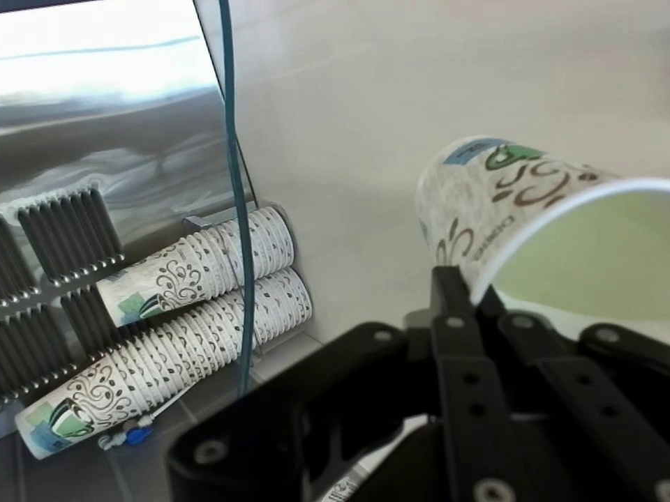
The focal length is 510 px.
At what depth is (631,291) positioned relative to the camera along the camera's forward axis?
18.0cm

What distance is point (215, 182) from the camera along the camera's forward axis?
2.377 ft

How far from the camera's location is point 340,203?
0.566m

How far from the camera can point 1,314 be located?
619mm

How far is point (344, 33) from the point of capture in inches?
17.57

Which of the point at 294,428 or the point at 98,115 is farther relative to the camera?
the point at 98,115

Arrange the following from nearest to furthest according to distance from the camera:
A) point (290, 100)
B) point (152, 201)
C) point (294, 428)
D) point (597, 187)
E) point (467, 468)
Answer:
point (467, 468), point (294, 428), point (597, 187), point (290, 100), point (152, 201)

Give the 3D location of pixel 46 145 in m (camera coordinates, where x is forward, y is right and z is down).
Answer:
(0.615, -0.333, -0.123)

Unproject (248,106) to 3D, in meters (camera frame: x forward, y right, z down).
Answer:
(0.667, -0.111, -0.187)

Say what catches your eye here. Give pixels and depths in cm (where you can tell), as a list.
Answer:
- cable [236,174]
- big cup [507,202]: 15.1 cm

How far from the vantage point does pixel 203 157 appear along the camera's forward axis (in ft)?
2.331

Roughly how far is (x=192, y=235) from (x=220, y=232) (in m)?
0.036

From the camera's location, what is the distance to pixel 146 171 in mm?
677

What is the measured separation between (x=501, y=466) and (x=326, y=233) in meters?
0.553

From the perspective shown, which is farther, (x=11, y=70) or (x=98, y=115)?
(x=98, y=115)

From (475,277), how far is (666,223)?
74mm

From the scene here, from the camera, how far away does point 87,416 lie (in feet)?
2.014

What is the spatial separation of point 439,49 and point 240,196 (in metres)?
0.199
